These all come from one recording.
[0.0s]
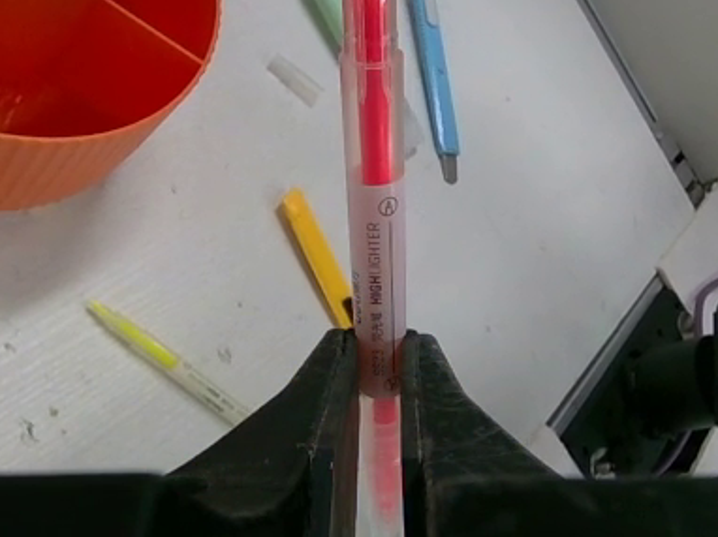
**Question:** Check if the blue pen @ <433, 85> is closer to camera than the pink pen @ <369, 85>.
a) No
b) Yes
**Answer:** a

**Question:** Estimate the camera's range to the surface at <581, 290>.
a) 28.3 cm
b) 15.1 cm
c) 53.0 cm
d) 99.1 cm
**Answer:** c

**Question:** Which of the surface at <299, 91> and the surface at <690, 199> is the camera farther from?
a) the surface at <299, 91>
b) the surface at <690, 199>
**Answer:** b

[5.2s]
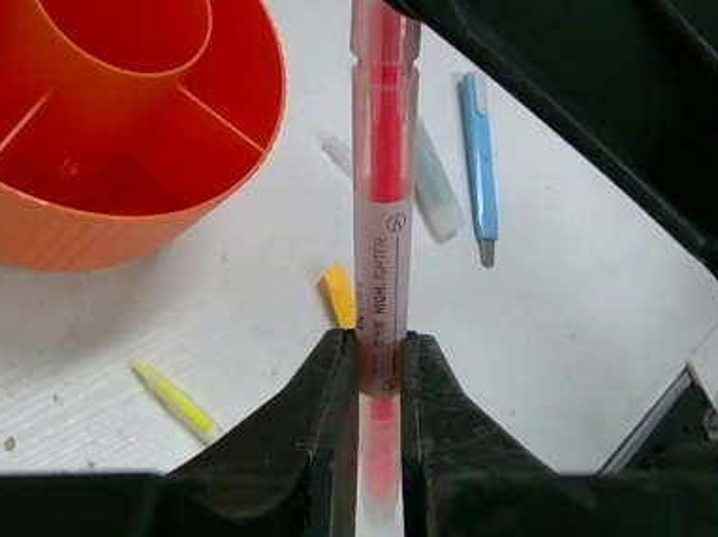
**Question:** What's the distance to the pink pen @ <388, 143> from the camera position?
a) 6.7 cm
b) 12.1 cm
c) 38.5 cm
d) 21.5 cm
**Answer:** b

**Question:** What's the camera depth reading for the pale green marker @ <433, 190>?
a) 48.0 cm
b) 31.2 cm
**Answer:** a

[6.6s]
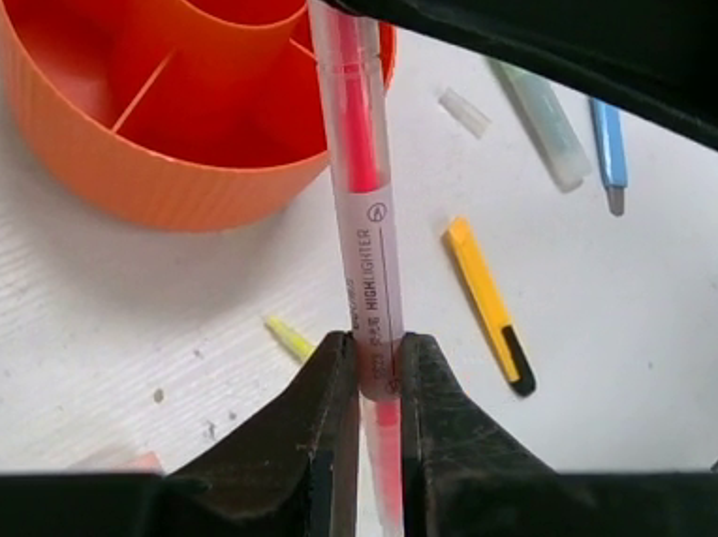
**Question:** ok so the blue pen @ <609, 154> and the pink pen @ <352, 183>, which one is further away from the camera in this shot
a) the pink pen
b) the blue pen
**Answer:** b

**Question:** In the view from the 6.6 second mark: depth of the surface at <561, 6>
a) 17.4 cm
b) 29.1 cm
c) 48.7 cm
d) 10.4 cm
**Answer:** d

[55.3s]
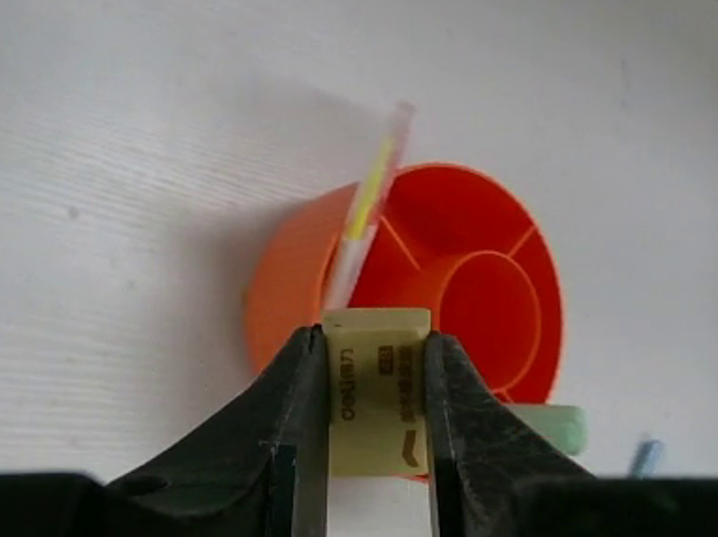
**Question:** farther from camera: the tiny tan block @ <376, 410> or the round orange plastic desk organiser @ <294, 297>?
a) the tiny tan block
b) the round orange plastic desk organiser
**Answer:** b

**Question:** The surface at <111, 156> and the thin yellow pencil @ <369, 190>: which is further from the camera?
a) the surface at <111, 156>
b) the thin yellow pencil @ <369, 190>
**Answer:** a

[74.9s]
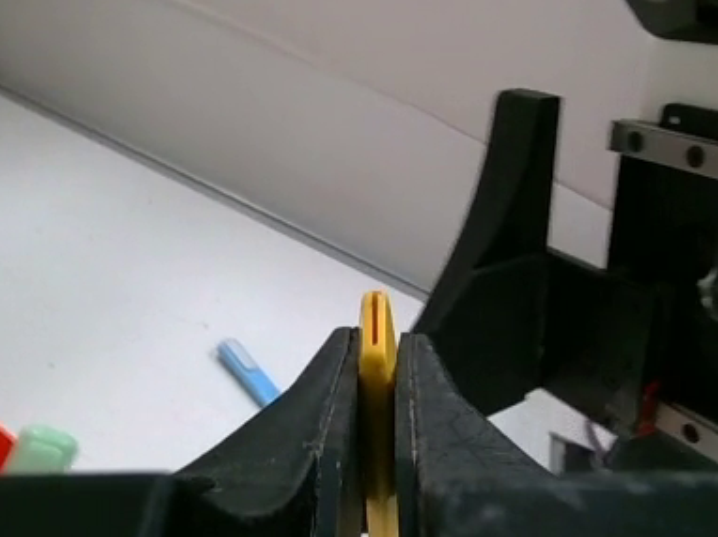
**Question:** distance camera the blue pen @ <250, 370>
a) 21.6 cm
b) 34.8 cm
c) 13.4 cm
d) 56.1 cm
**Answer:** d

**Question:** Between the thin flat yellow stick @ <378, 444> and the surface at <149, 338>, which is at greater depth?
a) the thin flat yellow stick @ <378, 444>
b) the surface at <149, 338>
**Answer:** b

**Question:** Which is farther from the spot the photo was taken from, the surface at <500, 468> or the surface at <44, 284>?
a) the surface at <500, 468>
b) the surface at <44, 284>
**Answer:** b

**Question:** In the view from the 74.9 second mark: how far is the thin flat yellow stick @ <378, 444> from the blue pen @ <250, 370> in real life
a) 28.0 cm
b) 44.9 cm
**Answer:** b

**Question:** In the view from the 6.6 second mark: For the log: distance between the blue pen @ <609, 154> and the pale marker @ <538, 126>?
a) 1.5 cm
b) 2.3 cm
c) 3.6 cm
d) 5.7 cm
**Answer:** d

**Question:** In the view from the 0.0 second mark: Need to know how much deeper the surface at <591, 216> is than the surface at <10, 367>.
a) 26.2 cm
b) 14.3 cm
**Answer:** a

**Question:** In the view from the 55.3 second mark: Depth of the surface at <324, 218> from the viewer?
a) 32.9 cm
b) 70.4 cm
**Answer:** a

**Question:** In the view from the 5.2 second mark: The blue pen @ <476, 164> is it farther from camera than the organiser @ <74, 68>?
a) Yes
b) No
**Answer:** a

